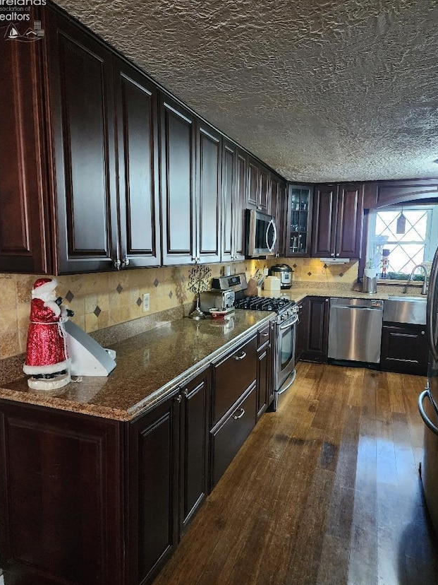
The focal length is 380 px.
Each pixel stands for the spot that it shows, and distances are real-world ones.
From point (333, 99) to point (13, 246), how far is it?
5.90 ft

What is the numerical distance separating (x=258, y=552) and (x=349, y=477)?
91cm

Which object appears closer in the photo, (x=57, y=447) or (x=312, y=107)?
(x=57, y=447)

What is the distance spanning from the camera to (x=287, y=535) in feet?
6.48

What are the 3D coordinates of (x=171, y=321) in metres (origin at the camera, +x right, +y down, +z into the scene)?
(-0.35, 0.21, 2.81)

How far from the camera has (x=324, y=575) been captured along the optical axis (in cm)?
173

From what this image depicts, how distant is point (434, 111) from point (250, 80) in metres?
1.22

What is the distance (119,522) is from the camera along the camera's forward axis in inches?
54.5

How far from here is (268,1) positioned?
4.19 feet

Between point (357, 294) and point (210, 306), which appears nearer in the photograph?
point (210, 306)

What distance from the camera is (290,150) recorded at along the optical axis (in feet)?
10.5

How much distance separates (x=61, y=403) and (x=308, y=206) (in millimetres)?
4284

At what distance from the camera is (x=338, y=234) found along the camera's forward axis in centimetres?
495

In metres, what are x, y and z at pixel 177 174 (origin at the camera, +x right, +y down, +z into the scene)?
(-0.24, -0.68, 2.21)

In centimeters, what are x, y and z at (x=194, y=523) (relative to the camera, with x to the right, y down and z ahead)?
(-13, 125, 205)

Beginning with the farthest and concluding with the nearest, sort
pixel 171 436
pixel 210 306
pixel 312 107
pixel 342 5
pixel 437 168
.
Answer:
pixel 437 168 → pixel 210 306 → pixel 312 107 → pixel 171 436 → pixel 342 5

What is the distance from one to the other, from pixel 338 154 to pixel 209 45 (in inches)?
83.9

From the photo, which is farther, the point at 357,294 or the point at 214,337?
the point at 357,294

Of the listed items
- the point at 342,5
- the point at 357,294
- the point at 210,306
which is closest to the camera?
the point at 342,5

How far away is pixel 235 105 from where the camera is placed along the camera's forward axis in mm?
2226

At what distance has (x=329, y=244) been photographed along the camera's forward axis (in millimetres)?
5002

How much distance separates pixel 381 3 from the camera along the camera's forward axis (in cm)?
128

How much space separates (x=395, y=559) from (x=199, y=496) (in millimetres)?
999
